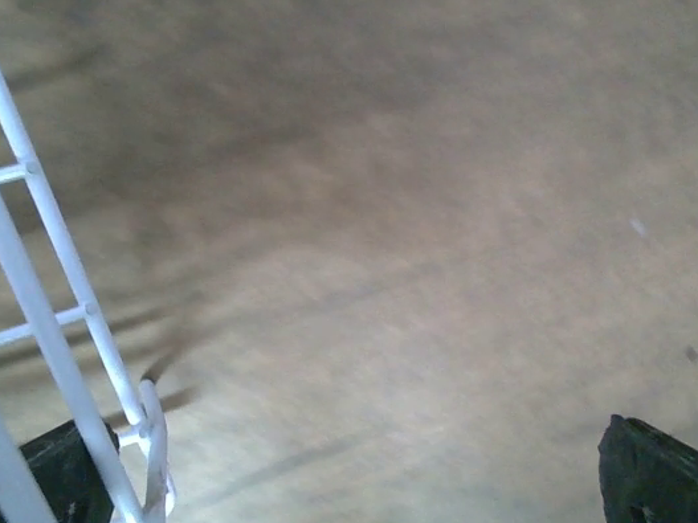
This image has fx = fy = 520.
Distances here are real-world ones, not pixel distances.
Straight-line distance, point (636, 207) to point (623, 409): 0.06 m.
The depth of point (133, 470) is 0.14 m.
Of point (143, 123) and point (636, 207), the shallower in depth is point (143, 123).
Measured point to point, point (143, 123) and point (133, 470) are 0.09 m apart.
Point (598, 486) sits 0.16 m from the camera.
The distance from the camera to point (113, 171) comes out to 0.12 m.
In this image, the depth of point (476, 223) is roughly 0.14 m.
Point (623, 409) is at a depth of 0.16 m.
